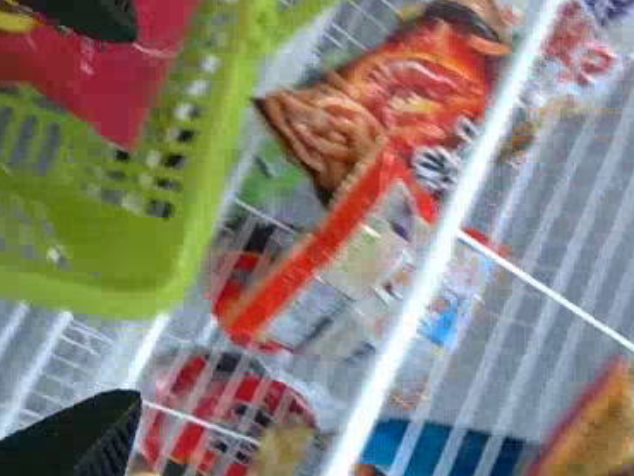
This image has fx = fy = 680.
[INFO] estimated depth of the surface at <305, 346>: 20.1 in
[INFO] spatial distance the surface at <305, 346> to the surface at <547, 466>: 9.2 in
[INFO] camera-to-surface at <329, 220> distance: 19.0 in
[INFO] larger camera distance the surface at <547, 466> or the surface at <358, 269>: the surface at <358, 269>
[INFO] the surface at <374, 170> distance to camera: 18.5 in
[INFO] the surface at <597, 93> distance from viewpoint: 22.1 in
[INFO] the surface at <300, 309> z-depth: 19.5 in
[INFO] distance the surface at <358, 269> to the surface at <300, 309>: 2.0 in
